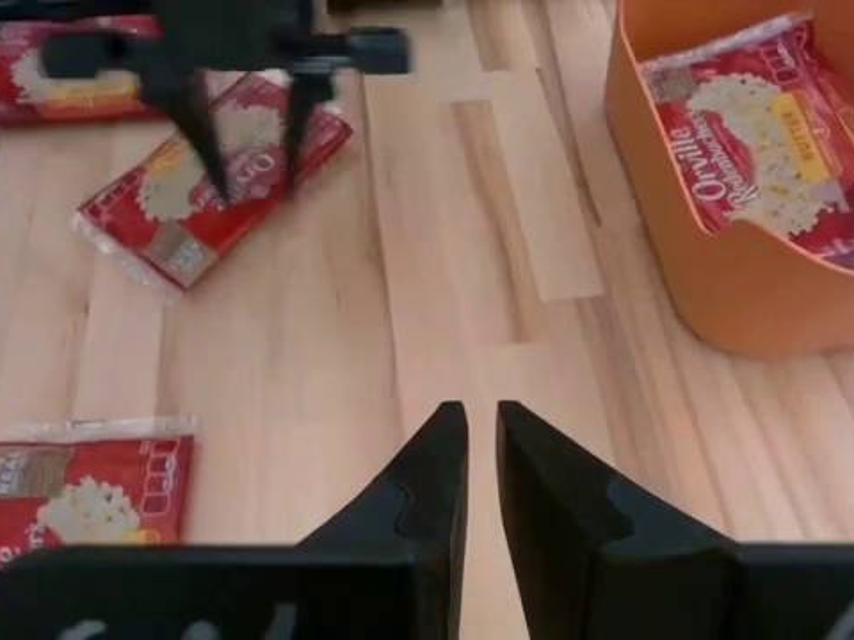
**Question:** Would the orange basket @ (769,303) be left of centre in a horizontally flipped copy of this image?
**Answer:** Yes

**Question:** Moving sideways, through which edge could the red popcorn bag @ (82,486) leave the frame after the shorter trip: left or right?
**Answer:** Left

